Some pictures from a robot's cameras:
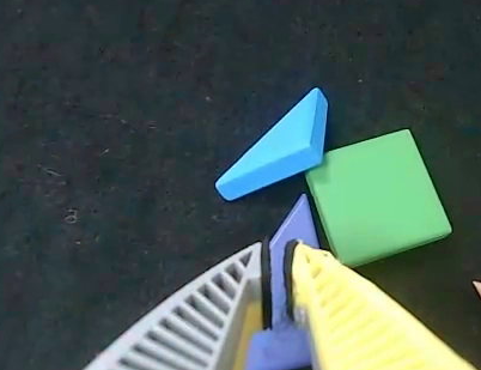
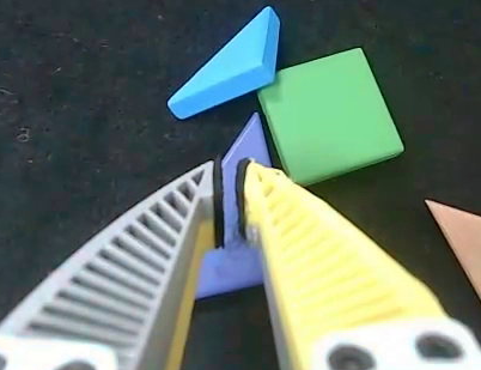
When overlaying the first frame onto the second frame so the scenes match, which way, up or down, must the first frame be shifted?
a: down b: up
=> b: up
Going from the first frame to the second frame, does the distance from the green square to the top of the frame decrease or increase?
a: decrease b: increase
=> a: decrease
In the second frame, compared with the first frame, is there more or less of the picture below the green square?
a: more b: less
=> a: more
